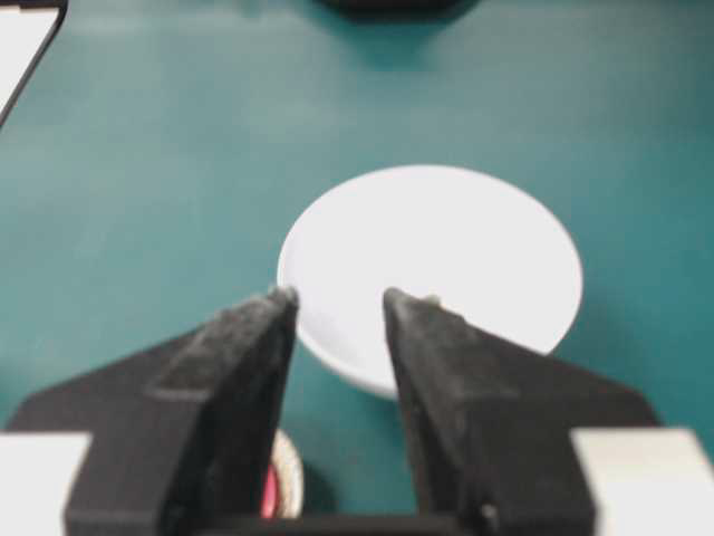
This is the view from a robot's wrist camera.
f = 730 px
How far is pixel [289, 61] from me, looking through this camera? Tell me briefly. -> Approximately 62.5 cm.
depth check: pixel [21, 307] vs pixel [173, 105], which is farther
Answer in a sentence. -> The farther one is pixel [173, 105].
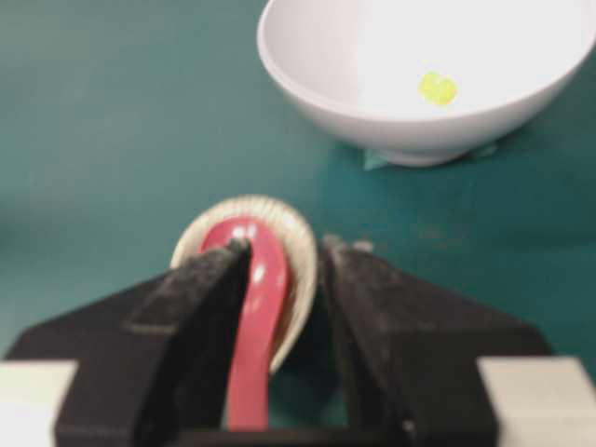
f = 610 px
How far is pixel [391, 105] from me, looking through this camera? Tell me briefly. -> Approximately 32.0 cm.
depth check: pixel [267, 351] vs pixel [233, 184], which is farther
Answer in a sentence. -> The farther one is pixel [233, 184].
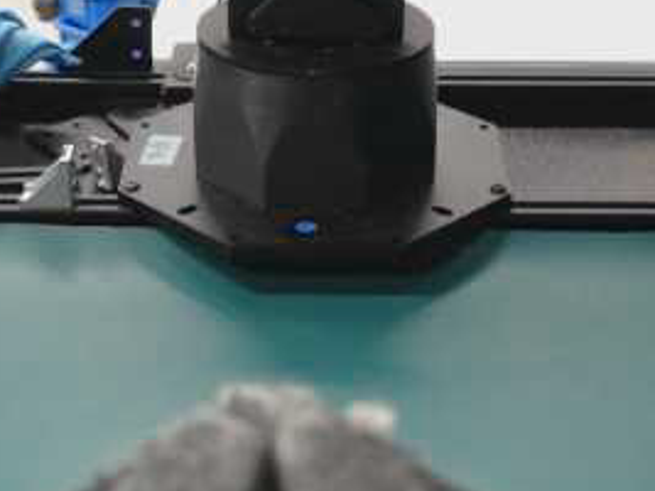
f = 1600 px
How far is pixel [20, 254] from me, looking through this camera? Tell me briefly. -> Approximately 79.5 cm.
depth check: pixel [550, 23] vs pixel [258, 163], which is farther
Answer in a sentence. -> The farther one is pixel [550, 23].
